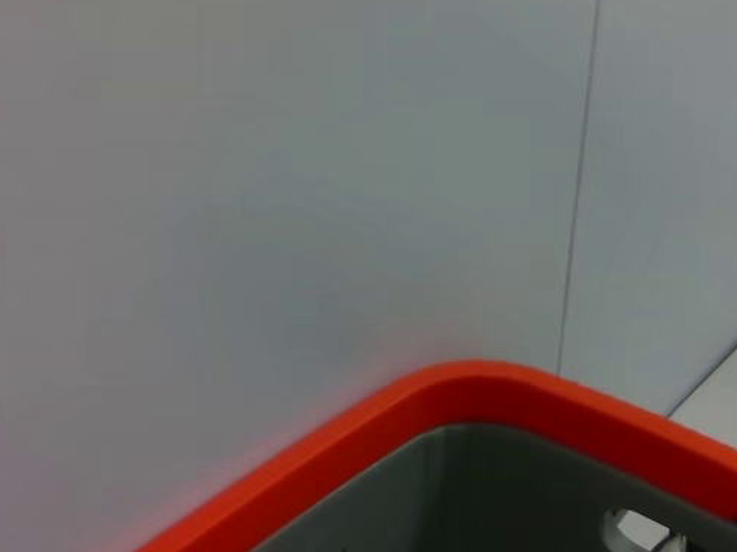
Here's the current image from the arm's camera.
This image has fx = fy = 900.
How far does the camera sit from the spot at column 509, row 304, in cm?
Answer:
Approximately 37.2 cm.
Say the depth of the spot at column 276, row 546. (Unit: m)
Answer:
Approximately 0.298 m.
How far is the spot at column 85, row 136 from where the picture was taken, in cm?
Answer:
Approximately 20.2 cm.
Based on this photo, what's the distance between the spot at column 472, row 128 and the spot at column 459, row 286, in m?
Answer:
Approximately 0.063 m.
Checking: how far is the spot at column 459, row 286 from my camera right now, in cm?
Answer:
Approximately 33.8 cm.
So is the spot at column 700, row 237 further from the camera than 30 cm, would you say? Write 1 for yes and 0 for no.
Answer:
1
